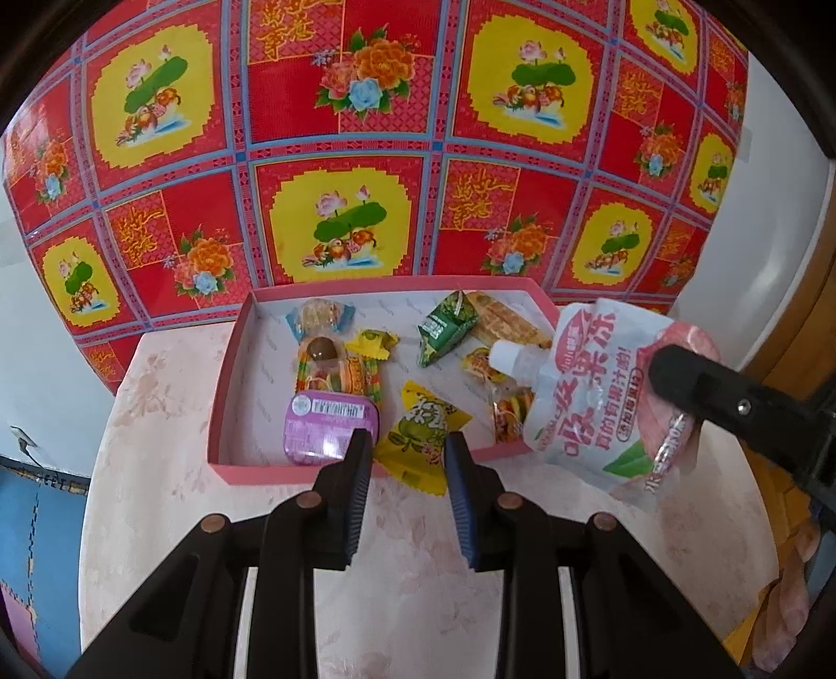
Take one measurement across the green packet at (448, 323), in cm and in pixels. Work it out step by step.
True size ~ 5.5 cm
Edges: (420, 352), (469, 303)
Size in pixels = sqrt((469 - 420)**2 + (352 - 303)**2) = 69 px
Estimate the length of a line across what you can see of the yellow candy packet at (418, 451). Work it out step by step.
True size ~ 3.8 cm
Edges: (404, 484), (442, 400)
Size in pixels = sqrt((442 - 404)**2 + (484 - 400)**2) = 92 px
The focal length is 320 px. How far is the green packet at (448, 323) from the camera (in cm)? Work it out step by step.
Depth = focal length * true size / size in pixels = 320 * 5.5 / 69 = 25.5 cm
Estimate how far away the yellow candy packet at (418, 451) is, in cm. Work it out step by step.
Depth = focal length * true size / size in pixels = 320 * 3.8 / 92 = 13.2 cm
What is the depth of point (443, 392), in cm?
24.1
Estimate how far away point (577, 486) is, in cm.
19.0
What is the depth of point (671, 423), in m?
0.079
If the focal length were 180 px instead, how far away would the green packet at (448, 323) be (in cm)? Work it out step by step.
Depth = focal length * true size / size in pixels = 180 * 5.5 / 69 = 14.3 cm
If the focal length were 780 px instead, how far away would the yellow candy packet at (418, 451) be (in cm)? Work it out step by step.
Depth = focal length * true size / size in pixels = 780 * 3.8 / 92 = 32.2 cm
